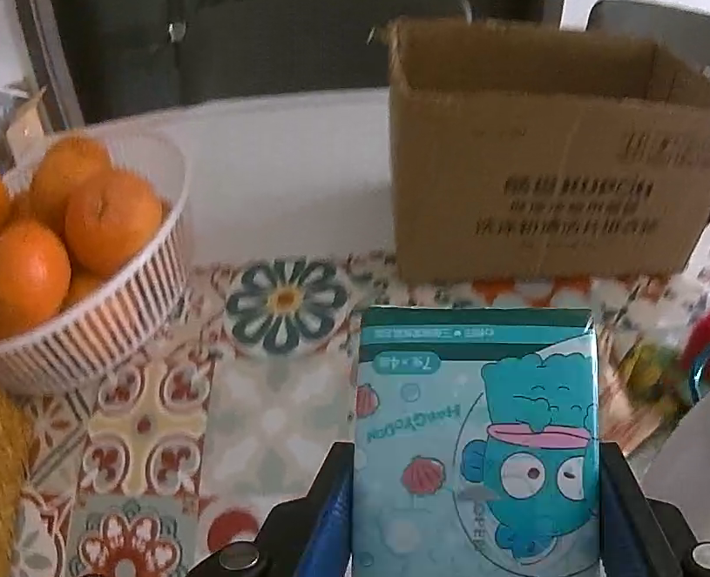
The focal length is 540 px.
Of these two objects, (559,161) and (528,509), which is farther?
(559,161)

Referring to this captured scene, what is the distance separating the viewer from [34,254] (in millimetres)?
294

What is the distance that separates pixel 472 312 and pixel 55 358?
0.32 m

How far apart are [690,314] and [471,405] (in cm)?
33.7

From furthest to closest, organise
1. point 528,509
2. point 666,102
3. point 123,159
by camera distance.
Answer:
point 123,159 > point 666,102 > point 528,509

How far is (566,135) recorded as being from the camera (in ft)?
0.94

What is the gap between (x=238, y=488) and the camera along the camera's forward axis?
29.6 cm

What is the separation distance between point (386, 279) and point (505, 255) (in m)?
0.09

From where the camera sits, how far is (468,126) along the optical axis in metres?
0.29

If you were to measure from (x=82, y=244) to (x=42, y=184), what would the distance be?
0.08 m

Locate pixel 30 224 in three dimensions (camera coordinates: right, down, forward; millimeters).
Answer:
(-215, -44, 302)

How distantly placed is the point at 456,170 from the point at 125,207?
20.9 centimetres

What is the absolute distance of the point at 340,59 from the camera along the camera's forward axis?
620mm

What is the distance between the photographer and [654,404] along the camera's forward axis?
0.946 ft

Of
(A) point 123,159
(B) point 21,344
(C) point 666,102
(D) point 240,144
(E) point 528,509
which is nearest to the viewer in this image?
(E) point 528,509

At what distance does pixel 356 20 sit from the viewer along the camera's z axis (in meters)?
0.60

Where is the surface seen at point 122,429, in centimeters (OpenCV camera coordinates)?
(-16.1, 9.0, 33.1)

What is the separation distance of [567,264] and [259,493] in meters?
0.26

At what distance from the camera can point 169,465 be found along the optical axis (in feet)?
1.02

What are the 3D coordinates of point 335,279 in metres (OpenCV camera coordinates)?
(-0.015, -0.007, 0.405)

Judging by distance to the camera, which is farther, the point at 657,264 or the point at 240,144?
the point at 240,144

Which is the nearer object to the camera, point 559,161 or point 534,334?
point 534,334

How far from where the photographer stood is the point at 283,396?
337 mm
